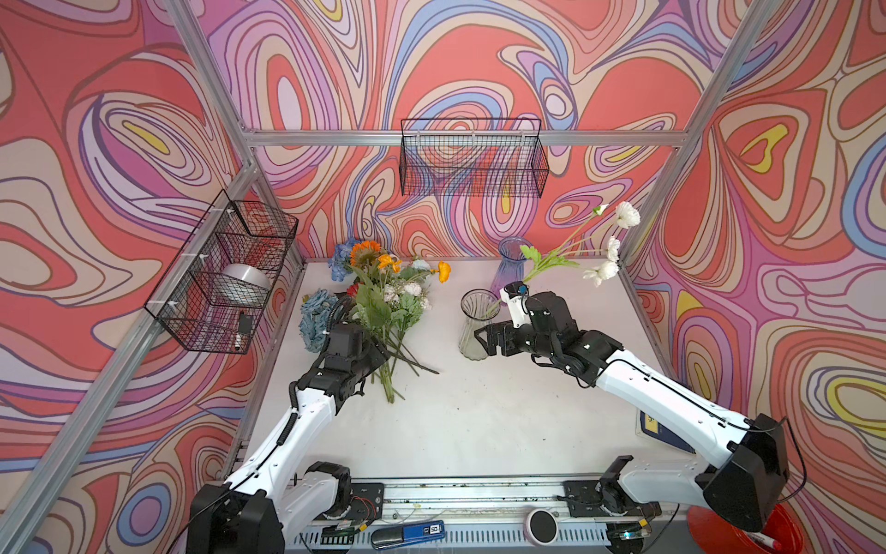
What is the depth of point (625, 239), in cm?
124.7
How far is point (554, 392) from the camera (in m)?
0.912
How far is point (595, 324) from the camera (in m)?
1.064
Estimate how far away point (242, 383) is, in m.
0.923
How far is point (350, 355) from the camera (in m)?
0.655
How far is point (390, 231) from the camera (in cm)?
119.3
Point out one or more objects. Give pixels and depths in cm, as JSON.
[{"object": "orange gerbera flower stem", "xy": [362, 253], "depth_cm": 99.4}, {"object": "yellow orange poppy stem", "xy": [444, 269], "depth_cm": 104.9}, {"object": "blue hydrangea flower stem", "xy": [339, 262], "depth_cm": 112.6}, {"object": "silver tape roll", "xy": [240, 283], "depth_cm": 70.8}]
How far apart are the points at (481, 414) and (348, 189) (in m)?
0.781
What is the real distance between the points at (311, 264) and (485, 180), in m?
0.691
